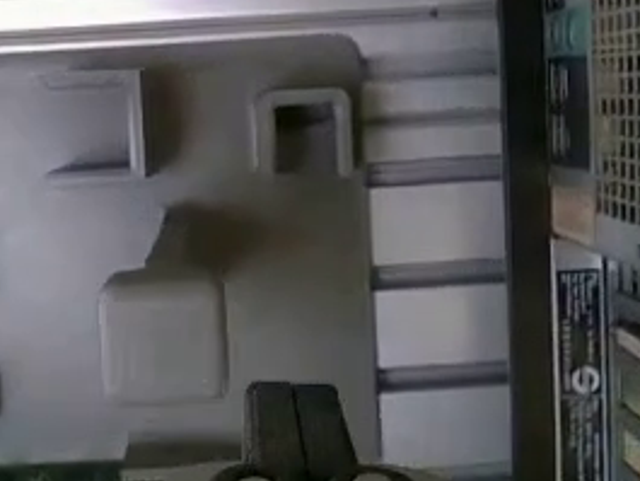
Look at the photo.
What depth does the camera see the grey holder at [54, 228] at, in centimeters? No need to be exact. Roughly 35 cm from the viewpoint.
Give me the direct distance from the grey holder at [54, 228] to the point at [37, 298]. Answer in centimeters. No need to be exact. approx 3 cm
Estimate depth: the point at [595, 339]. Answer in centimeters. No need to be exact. 36 cm or so.
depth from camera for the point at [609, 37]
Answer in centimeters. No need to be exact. The camera is 29 cm from the point at [609, 37].
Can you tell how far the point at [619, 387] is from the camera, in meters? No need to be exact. The point at [619, 387] sits about 0.36 m away.
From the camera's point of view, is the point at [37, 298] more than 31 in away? no
